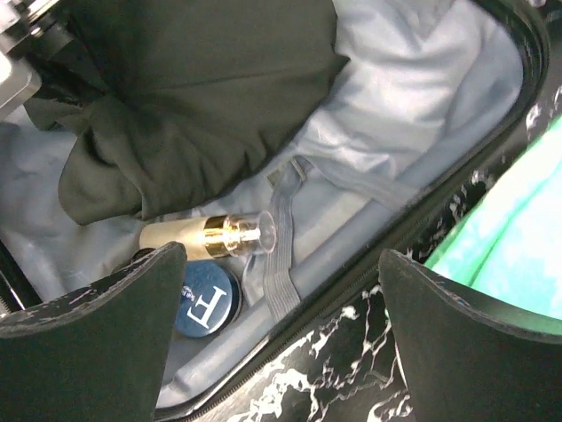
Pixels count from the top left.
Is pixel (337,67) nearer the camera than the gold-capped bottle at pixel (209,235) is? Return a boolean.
False
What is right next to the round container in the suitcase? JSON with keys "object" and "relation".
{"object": "bottle with a shiny gold band", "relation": "next to"}
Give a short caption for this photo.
Open suitcase being packed
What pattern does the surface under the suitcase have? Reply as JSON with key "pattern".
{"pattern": "black with white marble-like veins"}
